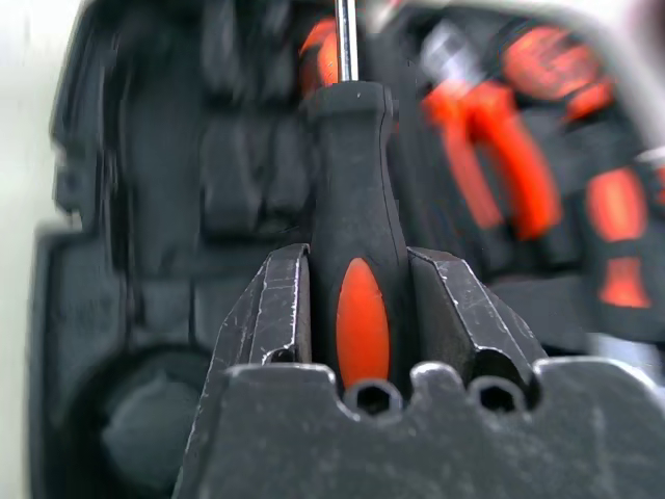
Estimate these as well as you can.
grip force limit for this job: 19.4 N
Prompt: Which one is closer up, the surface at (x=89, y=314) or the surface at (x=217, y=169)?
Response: The surface at (x=89, y=314)

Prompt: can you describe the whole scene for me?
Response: dark, worn gripper jaws are clamped around a black handle with an orange inlay and a shiny metal shaft. behind it is a blurry black tool case with orange and black tools on the right side and mostly empty molded slots on the left. the case sits on a pale surface.

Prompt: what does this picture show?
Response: a gripper is holding a black and orange tool handle with a metal shaft above an open tool case.

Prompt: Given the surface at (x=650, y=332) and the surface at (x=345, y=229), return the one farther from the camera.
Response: The surface at (x=650, y=332)

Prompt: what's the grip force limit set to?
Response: the grip force limit is 19.4 N.

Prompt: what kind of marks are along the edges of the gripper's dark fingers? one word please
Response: scratches

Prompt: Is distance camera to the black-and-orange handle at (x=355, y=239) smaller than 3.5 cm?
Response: No

